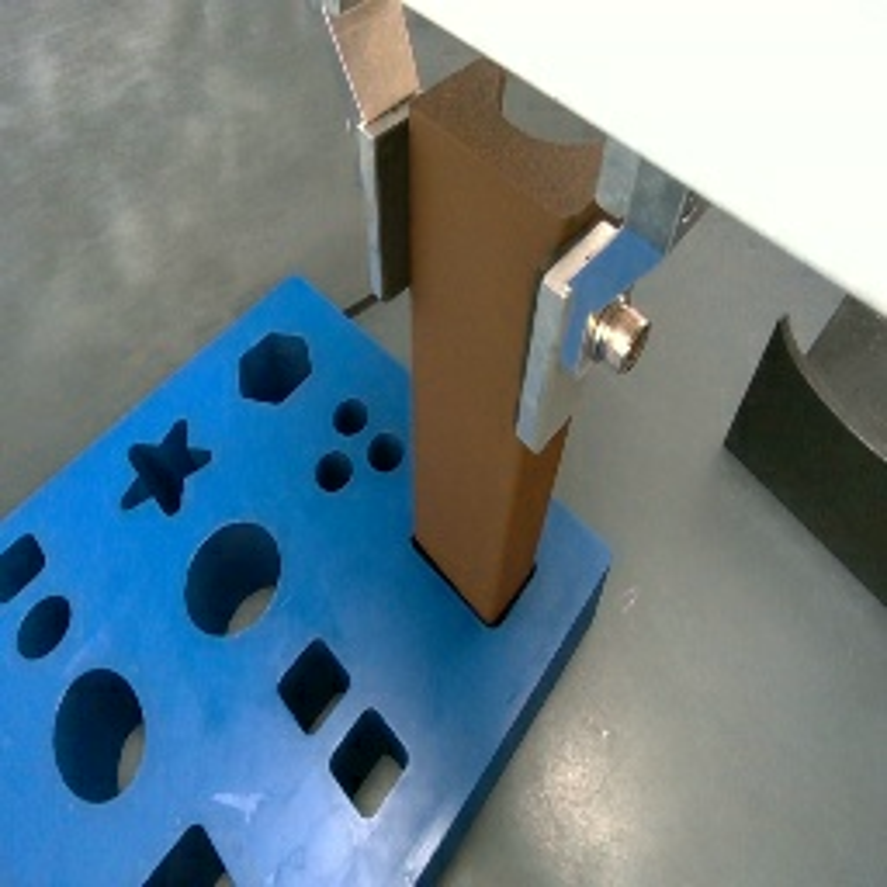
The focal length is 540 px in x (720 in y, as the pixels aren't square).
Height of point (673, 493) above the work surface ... 0.0 in
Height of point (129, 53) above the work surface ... 5.0 in
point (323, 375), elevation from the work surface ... 2.0 in
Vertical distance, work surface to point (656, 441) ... 0.0 in
